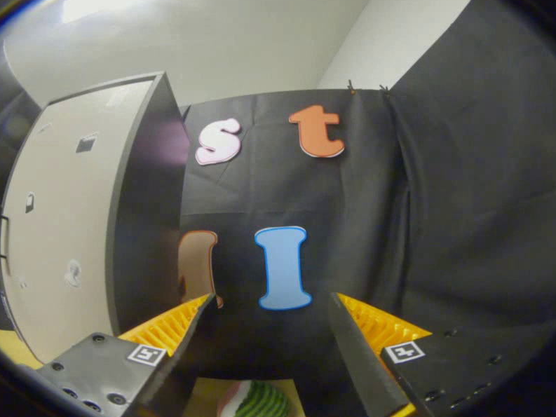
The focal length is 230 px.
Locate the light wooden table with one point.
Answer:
[201, 414]

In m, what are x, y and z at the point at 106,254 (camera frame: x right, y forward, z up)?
(-0.249, 0.259, -0.077)

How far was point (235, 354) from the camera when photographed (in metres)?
0.626

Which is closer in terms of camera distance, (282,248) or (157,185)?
(157,185)

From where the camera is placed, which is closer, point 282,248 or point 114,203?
point 114,203

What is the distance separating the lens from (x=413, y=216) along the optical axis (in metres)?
0.669

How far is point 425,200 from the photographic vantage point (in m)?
0.622

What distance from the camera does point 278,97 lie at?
880 mm

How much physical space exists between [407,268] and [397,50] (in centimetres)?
109.8

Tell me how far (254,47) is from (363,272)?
6.208 feet

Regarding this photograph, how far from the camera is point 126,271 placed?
0.970ft

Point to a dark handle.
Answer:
(3, 235)

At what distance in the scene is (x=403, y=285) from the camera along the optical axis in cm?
64.3

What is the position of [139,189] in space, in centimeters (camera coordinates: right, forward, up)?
(-24.5, 35.5, 3.8)

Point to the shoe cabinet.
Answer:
(69, 225)

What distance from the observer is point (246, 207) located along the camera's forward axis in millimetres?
754

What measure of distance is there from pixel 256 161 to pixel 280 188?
0.146m

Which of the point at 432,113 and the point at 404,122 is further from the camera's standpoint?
the point at 404,122

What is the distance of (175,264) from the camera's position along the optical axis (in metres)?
0.523

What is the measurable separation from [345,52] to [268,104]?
107.7 centimetres
